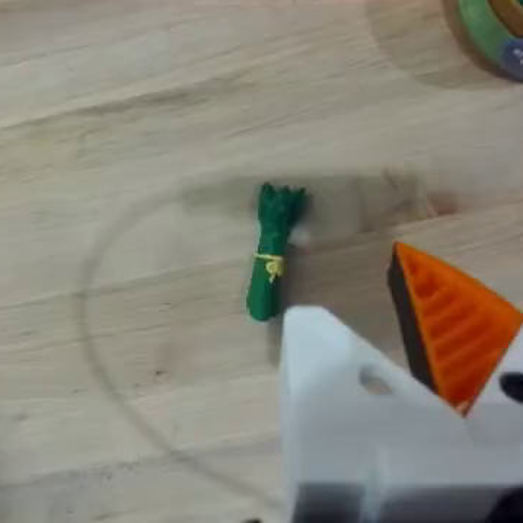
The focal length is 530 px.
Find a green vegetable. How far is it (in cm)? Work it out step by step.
Position in the image: (271, 249)
Endpoints: (264, 320), (284, 185)
Size in the image = √((284 − 264)² + (320 − 185)²) = 136 px
Physical size ≈ 10.4 cm
Distance from the camera = focal length × physical size ÷ size in the image = 530 × 10.4 ÷ 136 = 40.5 cm
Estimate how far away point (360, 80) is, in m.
0.42
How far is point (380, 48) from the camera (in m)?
0.42
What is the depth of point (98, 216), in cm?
42.6
